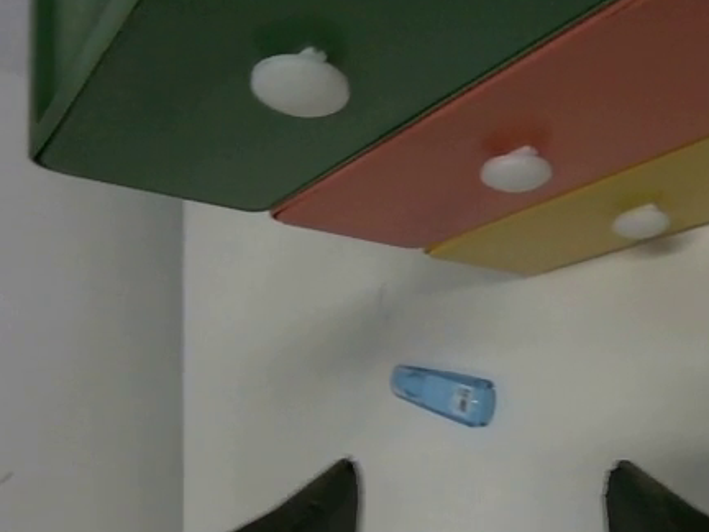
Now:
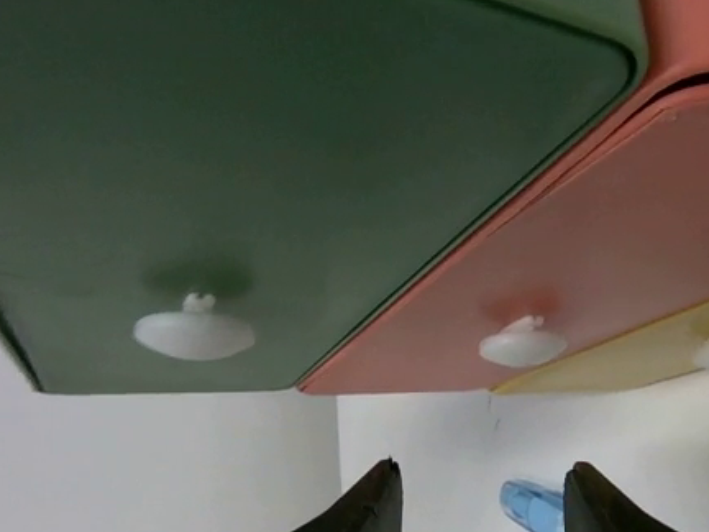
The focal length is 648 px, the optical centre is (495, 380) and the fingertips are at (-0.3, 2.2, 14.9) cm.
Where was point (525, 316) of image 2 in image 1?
[525, 146]
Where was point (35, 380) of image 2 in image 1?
[34, 138]
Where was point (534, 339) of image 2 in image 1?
[532, 163]
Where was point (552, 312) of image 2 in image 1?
[543, 147]
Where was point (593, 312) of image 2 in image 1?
[570, 154]
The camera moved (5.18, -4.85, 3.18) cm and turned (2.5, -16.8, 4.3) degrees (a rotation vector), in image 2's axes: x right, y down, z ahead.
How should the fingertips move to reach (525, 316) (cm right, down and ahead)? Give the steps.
Match in image 1: (525, 146)
Lens distortion: small
Without the rotation = (525, 146) rotated by (-2.5, 16.8, -4.3) degrees = (704, 157)
Disparity in x = 704 - 525 = 179 px
Pixels from centre = 704 - 495 = 209 px
Depth = (focal length × move right - pixels from centre × move ahead) / disparity = (648 × 5.18 - 209 × 3.18) / 179 = (3356.64 - 664.62) / 179 = 2692.02 / 179 = 15.0 cm
Right of the camera = (x - centre x) × depth / focal length = (525 - 495) × 15.0 / 648 = 0.7 cm
Down from the camera = (y - centre y) × depth / focal length = (316 - 380) × 15.0 / 648 = -1.5 cm
Offset = (right, down, depth) - fingertips = (0.7, -1.5, 15.0) - (-0.3, 2.2, 14.9) = (1.0, -3.7, 0.1) cm
Would closing now pinch that exact spot? no
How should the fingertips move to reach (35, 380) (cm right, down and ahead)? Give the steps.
Match in image 1: (34, 138)
Lens distortion: small
Without the rotation = (34, 138) rotated by (-2.5, 16.8, -4.3) degrees = (268, 225)
Disparity in x = 268 - 35 = 233 px
Pixels from centre = 268 - 495 = -227 px
Depth = (focal length × move right - pixels from centre × move ahead) / disparity = (648 × 5.18 - (-227) × 3.18) / 233 = (3356.64 - (-721.86)) / 233 = 4078.5 / 233 = 17.5 cm
Right of the camera ≈ -12.6 cm
Down from the camera ≈ 0.0 cm
Offset = (right, down, depth) - fingertips = (-12.6, 0.0, 17.5) - (-0.3, 2.2, 14.9) = (-12.3, -2.2, 2.6) cm
Would closing now pinch that exact spot? no
